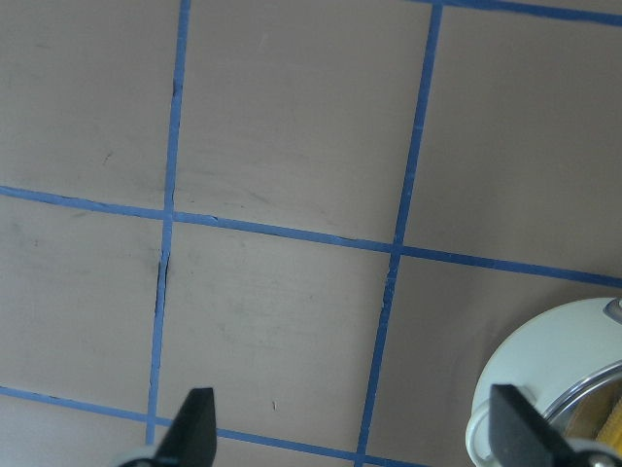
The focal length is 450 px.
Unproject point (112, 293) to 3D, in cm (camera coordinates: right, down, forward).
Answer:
(-22.1, 6.6, 48.9)

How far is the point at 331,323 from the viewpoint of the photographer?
1.547 feet

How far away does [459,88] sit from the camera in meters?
0.42

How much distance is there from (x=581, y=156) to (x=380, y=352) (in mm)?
274

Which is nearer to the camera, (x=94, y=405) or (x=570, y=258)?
(x=570, y=258)

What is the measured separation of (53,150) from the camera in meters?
0.47

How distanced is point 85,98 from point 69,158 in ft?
0.21

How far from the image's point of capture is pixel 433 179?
1.436 feet

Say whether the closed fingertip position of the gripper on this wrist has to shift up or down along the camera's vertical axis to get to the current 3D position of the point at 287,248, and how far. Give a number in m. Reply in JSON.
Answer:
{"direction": "up", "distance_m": 0.042}

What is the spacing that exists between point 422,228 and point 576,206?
0.15m

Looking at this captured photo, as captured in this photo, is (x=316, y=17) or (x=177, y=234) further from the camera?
(x=177, y=234)

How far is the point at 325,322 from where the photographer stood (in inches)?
18.59

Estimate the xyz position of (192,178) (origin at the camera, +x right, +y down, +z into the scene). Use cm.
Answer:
(-12.5, -5.5, 45.9)

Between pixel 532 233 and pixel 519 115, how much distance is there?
0.375 ft

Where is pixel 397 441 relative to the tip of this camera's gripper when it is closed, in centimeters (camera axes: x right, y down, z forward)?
(7.8, 16.7, 32.6)

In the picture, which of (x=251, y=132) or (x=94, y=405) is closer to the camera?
(x=251, y=132)

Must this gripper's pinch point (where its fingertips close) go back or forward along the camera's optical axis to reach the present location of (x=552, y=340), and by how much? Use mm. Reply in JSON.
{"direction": "forward", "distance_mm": 217}

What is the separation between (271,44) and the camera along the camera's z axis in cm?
43.0

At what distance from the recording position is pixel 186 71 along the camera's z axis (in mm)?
442

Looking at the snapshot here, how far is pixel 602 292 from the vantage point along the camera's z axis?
44.1 cm

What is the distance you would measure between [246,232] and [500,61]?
11.51 inches

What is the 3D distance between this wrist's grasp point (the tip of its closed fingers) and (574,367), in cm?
25.7

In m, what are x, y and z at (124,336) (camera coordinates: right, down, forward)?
(-0.210, 0.114, 0.496)

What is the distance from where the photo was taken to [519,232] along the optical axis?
439 millimetres

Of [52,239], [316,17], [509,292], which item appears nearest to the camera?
[316,17]

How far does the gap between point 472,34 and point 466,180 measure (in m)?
0.13

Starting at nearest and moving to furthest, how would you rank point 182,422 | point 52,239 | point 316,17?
point 182,422, point 316,17, point 52,239
